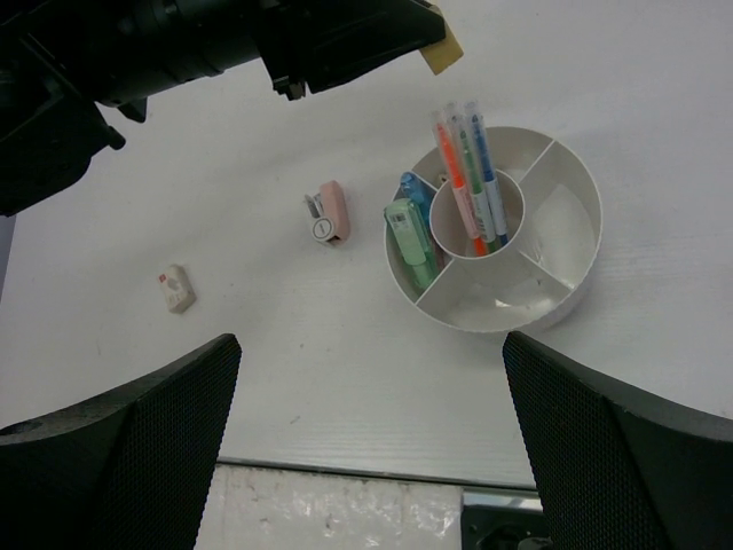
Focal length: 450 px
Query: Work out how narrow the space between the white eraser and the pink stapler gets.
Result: 7.3 in
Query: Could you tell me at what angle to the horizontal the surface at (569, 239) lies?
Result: 9°
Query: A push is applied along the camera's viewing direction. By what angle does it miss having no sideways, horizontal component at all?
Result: 29°
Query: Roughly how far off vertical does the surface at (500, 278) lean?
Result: 5°
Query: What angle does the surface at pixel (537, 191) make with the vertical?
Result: 11°
